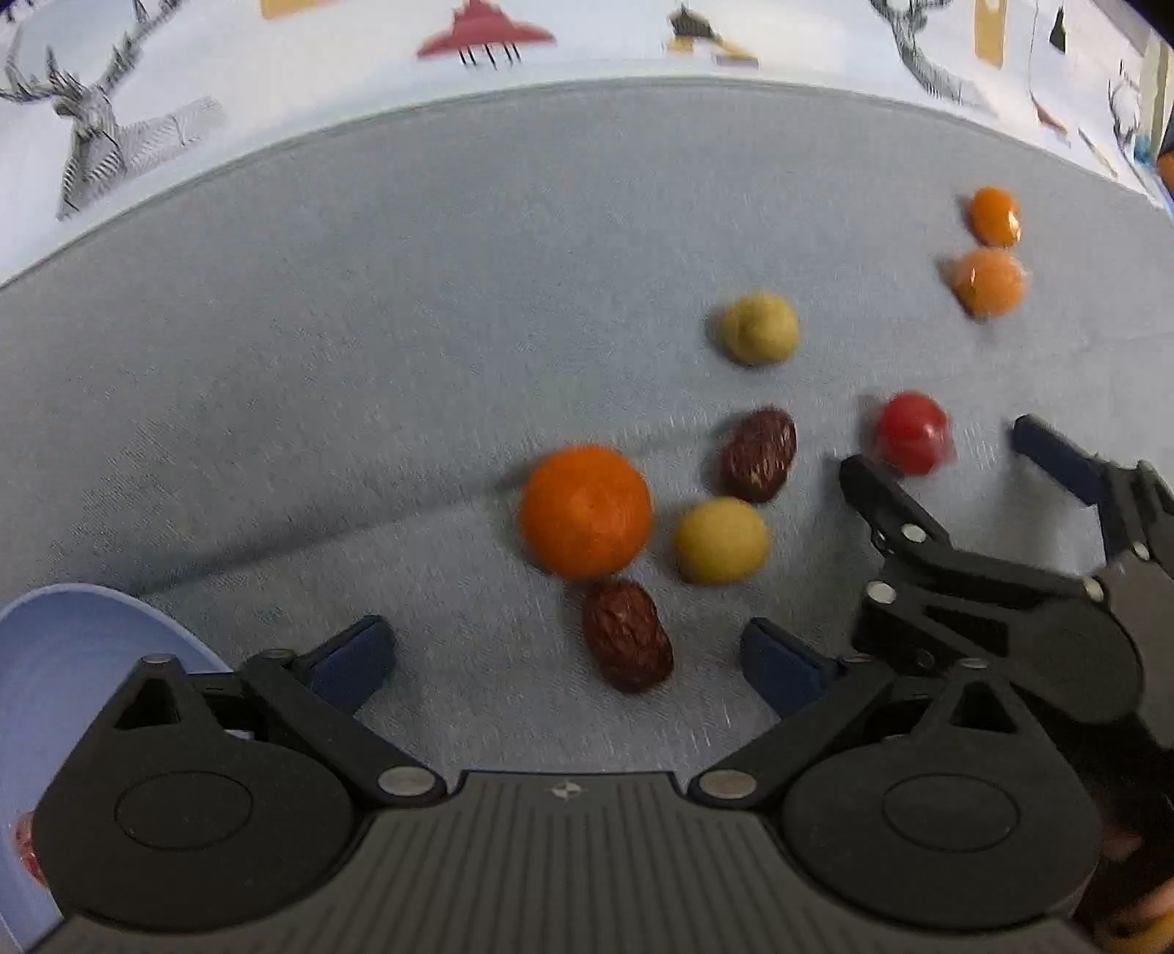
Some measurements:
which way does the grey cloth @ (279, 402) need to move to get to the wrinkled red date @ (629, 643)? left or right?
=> right
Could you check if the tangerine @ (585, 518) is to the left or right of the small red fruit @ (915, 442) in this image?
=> left
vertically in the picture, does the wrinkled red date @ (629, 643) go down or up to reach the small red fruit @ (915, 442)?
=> up
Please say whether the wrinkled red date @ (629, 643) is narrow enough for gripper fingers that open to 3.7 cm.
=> Yes.
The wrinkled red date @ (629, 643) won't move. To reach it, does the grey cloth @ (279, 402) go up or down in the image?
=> down
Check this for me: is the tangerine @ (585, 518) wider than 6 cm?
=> No.
